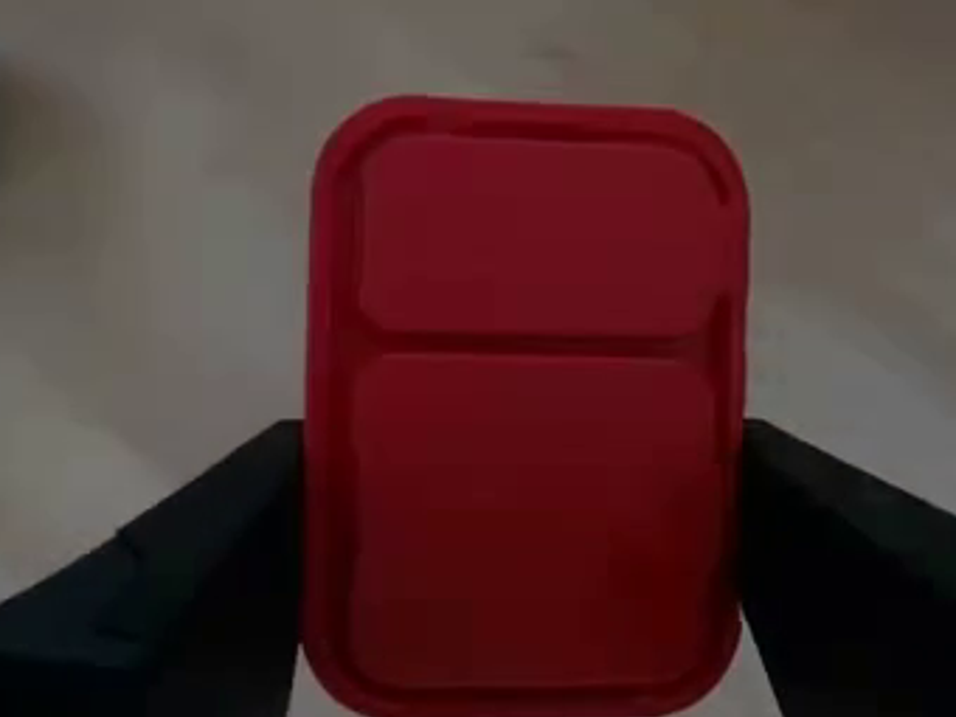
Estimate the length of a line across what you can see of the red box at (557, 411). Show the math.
Real span: about 4.5 cm
Edges: (307, 406), (740, 416)
Span in the image = sqrt((740 - 307)^2 + (416 - 406)^2) = 433 px
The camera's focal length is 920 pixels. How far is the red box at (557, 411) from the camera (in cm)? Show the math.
Depth = focal length * real span / span in the image = 920 * 4.5 / 433 = 9.6 cm
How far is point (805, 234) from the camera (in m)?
0.221
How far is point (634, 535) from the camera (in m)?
0.093
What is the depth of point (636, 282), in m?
0.093
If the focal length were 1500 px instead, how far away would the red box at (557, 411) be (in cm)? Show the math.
Depth = focal length * real span / span in the image = 1500 * 4.5 / 433 = 15.6 cm
